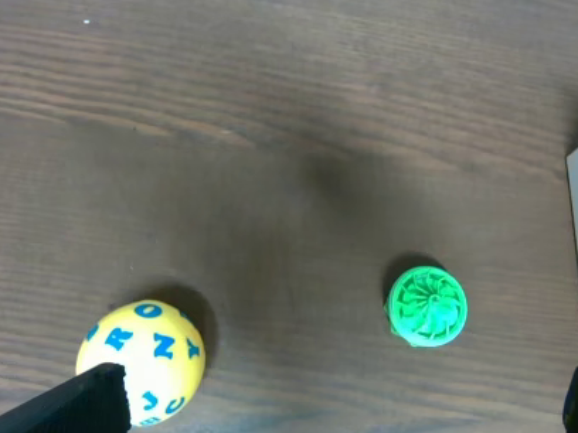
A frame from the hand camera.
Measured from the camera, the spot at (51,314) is 31 cm away.
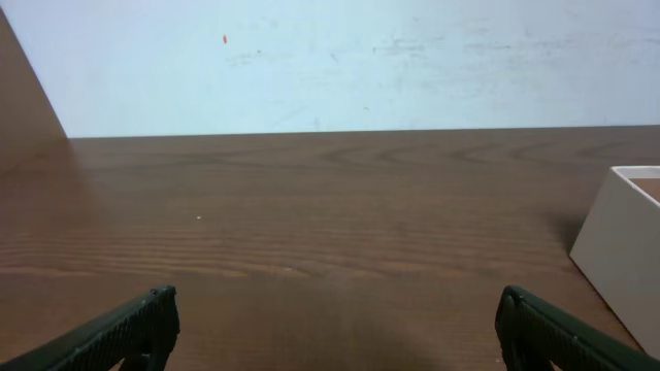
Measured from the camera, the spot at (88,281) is 33 cm away.
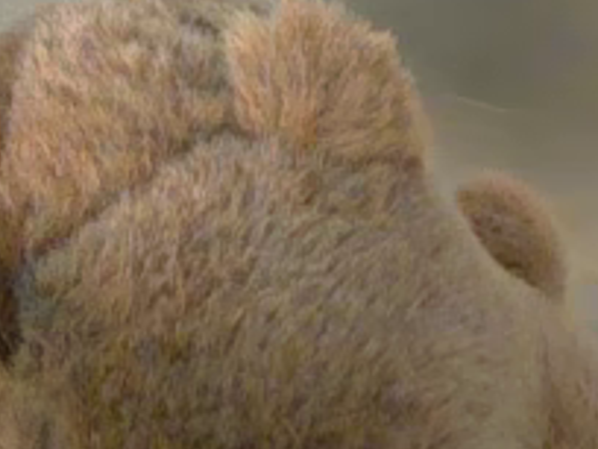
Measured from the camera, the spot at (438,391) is 7 cm away.
